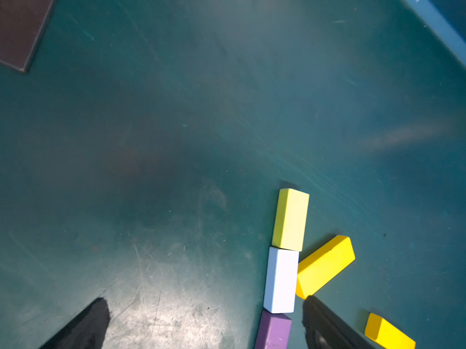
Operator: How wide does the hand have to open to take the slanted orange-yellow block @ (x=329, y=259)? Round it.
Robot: 0.03 m
